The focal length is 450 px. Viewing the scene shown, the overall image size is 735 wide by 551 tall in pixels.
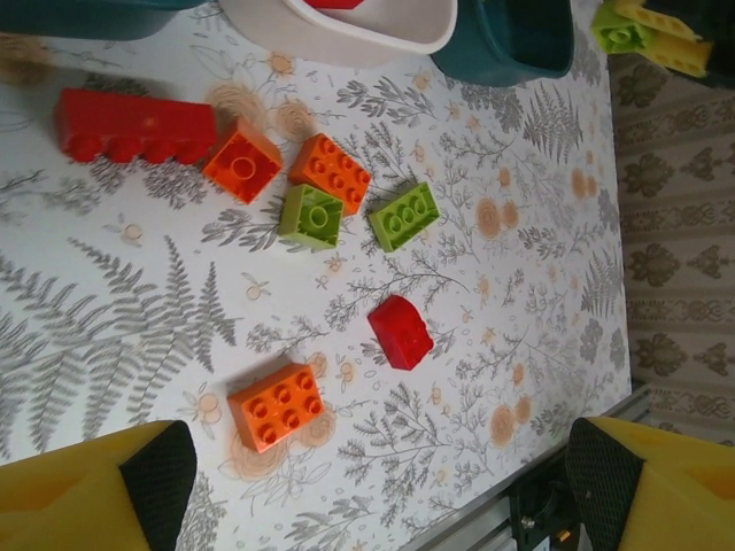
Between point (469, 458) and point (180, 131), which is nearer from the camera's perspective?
point (180, 131)

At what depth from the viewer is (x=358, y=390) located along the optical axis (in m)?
0.32

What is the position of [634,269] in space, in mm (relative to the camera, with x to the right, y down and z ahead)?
(424, -11, 716)

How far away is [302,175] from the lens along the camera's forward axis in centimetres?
27.5

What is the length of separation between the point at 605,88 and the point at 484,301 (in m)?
0.45

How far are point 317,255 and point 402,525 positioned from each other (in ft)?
0.71

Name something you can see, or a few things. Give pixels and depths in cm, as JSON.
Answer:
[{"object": "orange brick", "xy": [276, 404], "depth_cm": 25.3}, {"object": "long red brick", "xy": [136, 124], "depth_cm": 19.9}]

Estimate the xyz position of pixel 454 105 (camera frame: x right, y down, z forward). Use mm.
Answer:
(76, -156, 407)

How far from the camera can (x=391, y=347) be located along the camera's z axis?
32.7cm

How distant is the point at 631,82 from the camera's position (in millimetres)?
705

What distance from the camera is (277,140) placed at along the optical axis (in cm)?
28.3

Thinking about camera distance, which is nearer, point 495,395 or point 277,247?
point 277,247

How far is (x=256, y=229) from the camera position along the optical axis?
0.890ft

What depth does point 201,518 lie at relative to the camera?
24.1cm

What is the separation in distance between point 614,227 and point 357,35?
550mm

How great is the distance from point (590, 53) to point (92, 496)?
0.74 meters

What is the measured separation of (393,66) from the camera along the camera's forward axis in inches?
14.04

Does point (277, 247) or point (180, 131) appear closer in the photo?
point (180, 131)
